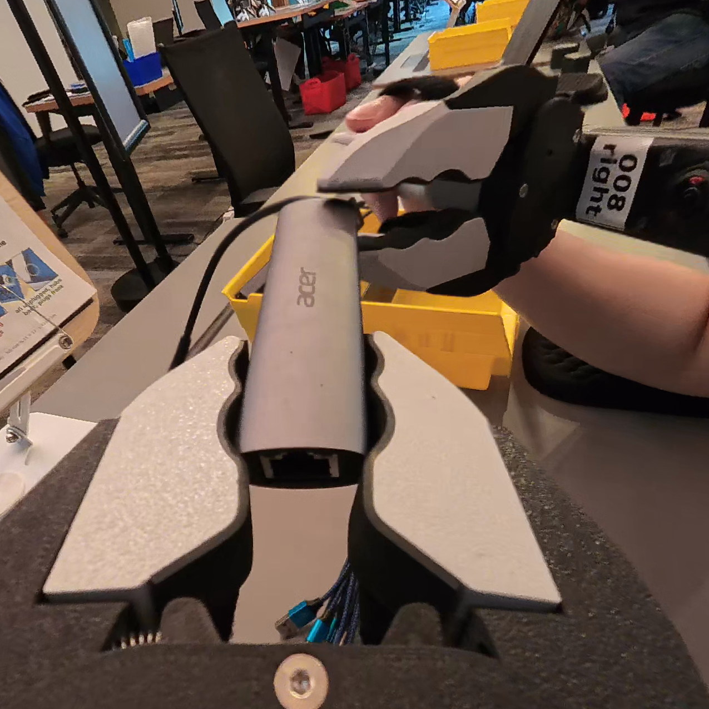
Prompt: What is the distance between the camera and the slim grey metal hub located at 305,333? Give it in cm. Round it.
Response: 11

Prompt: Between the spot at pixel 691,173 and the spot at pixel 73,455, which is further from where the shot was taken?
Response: spot at pixel 691,173

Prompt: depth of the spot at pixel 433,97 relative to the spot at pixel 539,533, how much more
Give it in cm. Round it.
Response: 12

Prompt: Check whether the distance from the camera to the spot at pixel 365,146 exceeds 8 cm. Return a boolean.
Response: True

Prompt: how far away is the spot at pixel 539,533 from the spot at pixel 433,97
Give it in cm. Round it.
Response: 18

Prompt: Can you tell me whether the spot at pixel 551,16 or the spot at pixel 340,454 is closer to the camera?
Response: spot at pixel 340,454

